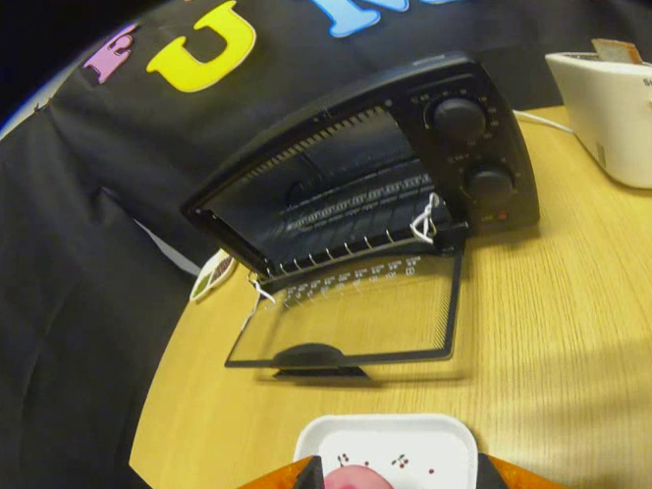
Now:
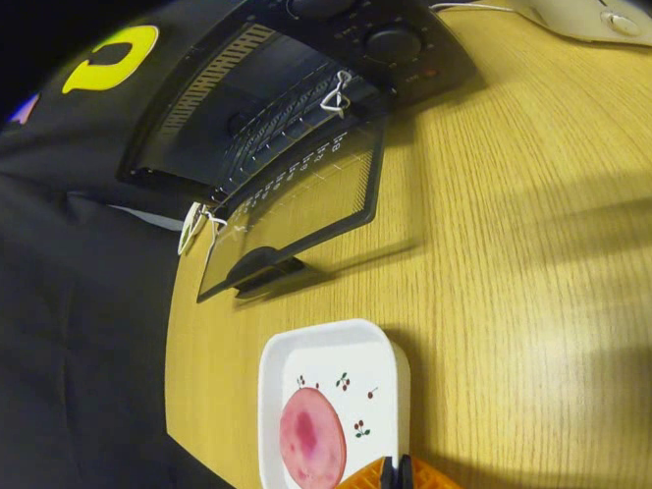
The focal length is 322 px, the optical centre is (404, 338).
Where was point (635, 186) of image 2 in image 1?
[638, 353]
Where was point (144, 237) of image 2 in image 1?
[152, 263]
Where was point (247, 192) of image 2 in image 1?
[305, 279]
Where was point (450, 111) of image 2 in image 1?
[505, 255]
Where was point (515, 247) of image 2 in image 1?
[542, 398]
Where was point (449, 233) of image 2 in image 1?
[492, 373]
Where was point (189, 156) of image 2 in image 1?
[246, 212]
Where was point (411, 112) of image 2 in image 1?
[470, 245]
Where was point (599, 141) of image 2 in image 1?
[620, 313]
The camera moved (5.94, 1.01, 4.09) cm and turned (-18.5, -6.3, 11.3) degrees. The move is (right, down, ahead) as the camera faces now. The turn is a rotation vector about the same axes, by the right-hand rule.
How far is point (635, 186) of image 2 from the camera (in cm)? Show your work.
Match in image 1: (638, 353)
Lens distortion: too large to triangulate
Depth by eye: about 10.9 cm
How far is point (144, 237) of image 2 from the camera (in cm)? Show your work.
Match in image 1: (152, 263)
Lens distortion: too large to triangulate
Depth by eye: about 74.6 cm
